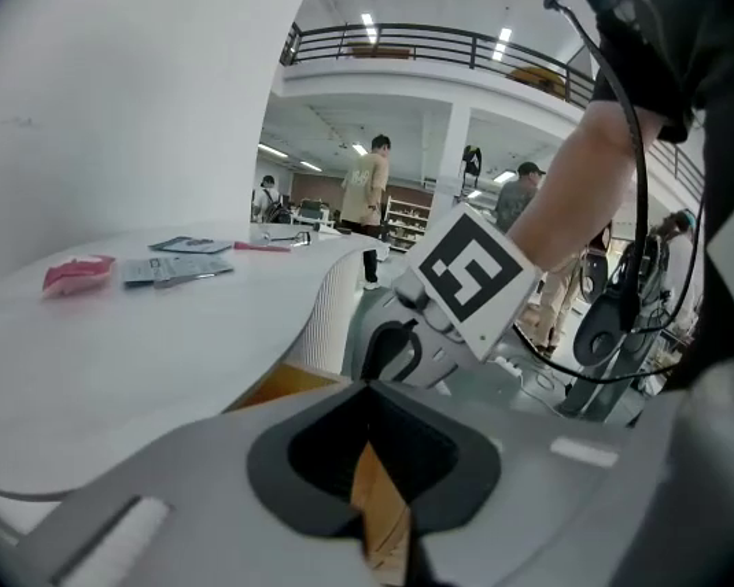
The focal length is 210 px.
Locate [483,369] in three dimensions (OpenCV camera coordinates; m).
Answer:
(0.932, 0.618, 1.489)

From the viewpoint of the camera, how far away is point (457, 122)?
1.769m

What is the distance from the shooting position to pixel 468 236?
121mm

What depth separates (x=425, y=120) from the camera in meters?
2.415

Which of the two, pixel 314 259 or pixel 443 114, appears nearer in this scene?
pixel 314 259

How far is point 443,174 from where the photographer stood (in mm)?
2013

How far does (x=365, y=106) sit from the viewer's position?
2491 mm

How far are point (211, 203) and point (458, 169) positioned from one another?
91.54 inches

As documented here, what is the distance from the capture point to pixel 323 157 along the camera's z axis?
4361mm

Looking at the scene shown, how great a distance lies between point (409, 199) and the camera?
15.969 ft

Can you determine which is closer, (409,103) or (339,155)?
(409,103)

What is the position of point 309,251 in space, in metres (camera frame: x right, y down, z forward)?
(-0.131, -0.095, 0.456)

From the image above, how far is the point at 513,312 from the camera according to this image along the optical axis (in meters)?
0.103

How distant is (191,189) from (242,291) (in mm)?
588

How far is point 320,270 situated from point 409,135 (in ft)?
13.493

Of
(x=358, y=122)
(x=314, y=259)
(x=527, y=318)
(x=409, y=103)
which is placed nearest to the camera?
(x=314, y=259)

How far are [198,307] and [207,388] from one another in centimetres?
10.6

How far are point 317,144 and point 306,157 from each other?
0.496 m

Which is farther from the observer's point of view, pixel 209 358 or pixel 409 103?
pixel 409 103

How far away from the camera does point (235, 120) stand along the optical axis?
0.530m

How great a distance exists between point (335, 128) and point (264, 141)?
184.5cm

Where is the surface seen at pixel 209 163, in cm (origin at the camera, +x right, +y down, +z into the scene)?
(-52.4, -42.6, 51.9)

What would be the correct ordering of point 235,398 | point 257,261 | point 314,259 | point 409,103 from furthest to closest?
point 409,103 > point 314,259 > point 257,261 > point 235,398
